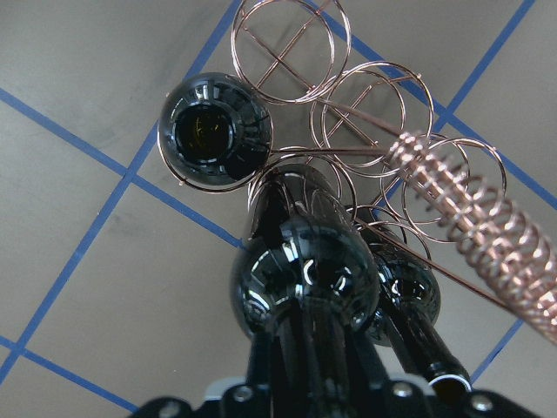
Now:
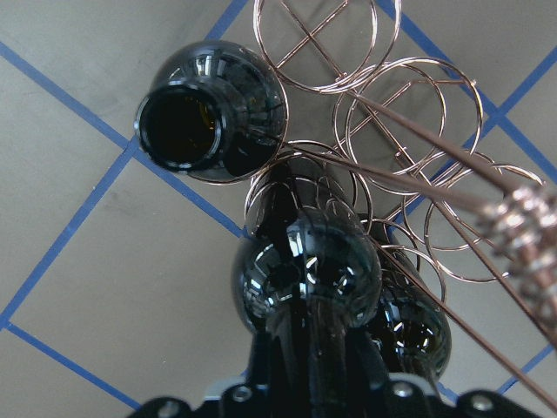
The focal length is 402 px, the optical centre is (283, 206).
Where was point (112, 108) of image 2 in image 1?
[110, 140]
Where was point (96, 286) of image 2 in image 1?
[105, 305]
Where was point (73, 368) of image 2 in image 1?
[89, 387]
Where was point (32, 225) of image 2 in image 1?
[43, 254]
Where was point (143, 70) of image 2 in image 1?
[135, 105]
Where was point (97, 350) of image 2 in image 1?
[111, 367]
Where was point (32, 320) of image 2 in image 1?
[47, 344]
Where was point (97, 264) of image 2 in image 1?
[105, 284]
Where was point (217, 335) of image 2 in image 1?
[222, 339]
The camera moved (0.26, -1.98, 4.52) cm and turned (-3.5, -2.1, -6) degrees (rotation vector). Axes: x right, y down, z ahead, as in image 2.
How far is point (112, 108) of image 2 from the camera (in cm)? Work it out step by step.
Match in image 1: (110, 140)
Lens distortion: small
Without the rotation = (110, 140) rotated by (3.5, 2.1, 6) degrees = (134, 99)
Disparity in x = 134 - 112 = 22 px
Pixels from centre = 134 - 283 = -149 px
Depth = (focal length * move right - pixels from centre * move ahead) / disparity = (402 * 0.26 - (-149) * 4.52) / 22 = (104.52 - (-673.48)) / 22 = 778 / 22 = 35.4 cm
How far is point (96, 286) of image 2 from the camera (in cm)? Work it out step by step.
Match in image 1: (105, 305)
Lens distortion: small
Without the rotation = (105, 305) rotated by (3.5, 2.1, 6) degrees = (116, 260)
Disparity in y = 260 - 286 = -26 px
Pixels from centre = 260 - 206 = 54 px
Depth = (focal length * move down - pixels from centre * move ahead) / disparity = (402 * (-1.98) - 54 * 4.52) / (-26) = (-795.96 - 244.08) / (-26) = -1040.04 / (-26) = 40.0 cm
